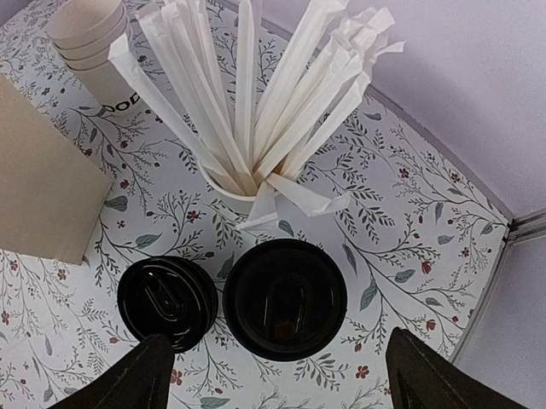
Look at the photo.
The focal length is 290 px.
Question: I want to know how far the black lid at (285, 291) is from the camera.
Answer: Roughly 18.6 cm from the viewpoint.

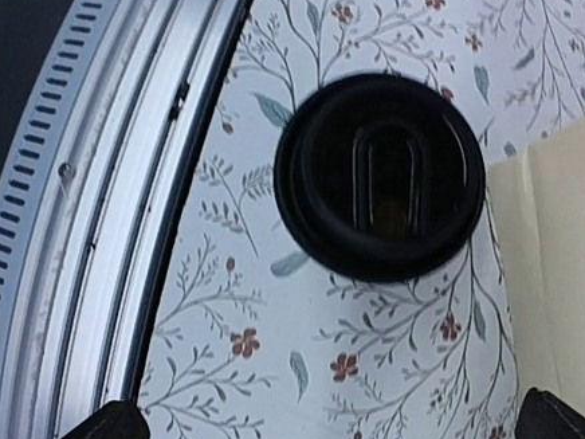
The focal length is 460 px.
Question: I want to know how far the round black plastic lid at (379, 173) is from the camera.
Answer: Roughly 17.3 cm from the viewpoint.

